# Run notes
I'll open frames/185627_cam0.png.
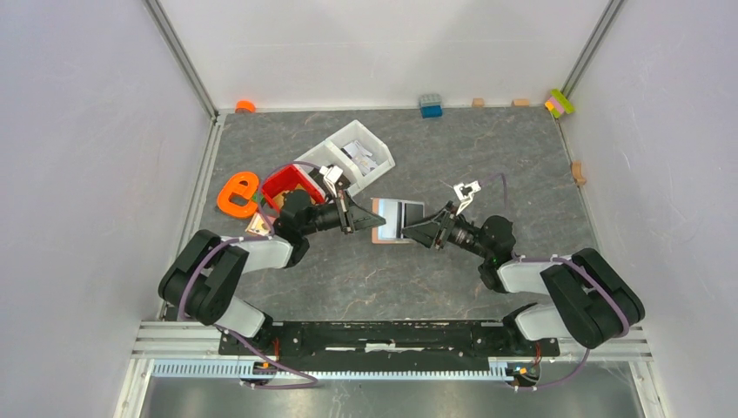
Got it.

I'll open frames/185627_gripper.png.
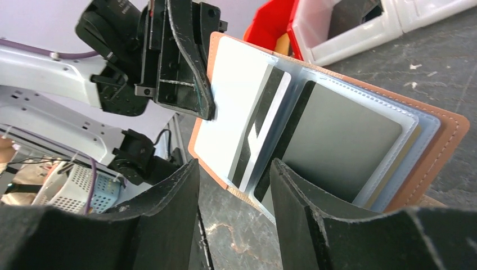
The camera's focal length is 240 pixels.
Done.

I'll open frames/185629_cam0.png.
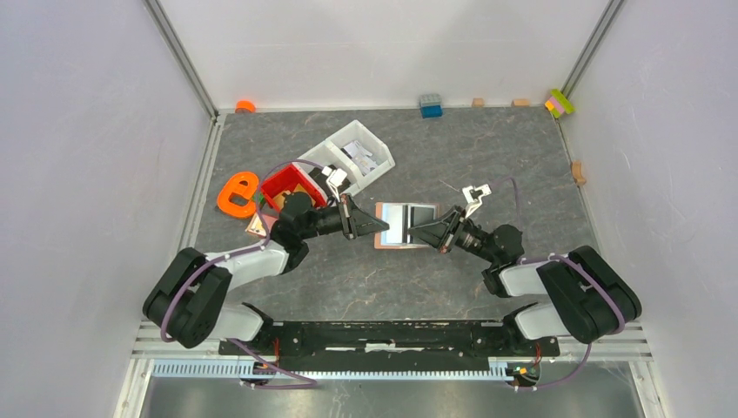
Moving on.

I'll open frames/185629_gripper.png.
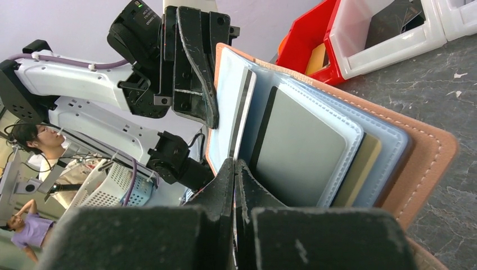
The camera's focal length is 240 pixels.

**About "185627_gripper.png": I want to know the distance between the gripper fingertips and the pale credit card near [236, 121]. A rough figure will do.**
~3 cm

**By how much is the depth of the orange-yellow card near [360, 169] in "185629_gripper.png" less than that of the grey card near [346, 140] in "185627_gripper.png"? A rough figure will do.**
3 cm

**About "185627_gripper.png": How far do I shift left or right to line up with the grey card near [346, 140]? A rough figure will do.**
right 5 cm

